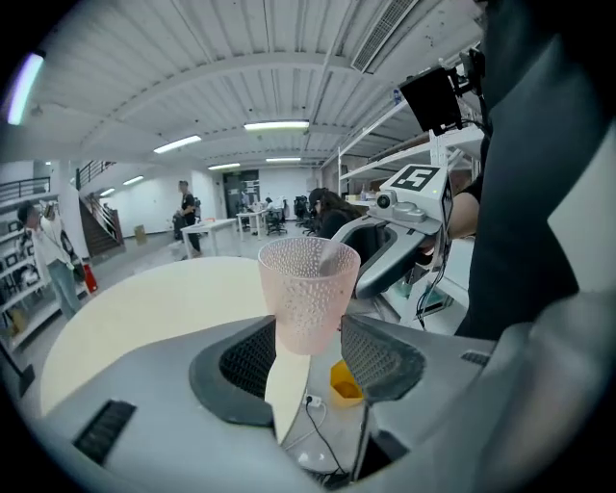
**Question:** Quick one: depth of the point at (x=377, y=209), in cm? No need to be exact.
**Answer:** 18

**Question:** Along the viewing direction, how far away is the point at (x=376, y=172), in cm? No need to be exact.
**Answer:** 176

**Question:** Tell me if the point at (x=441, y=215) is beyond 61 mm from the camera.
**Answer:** Yes

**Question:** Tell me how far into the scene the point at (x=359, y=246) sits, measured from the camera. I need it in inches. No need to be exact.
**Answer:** 8

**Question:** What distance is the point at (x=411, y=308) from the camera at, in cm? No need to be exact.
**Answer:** 94

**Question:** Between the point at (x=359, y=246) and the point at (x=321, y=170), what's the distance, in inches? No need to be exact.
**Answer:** 218

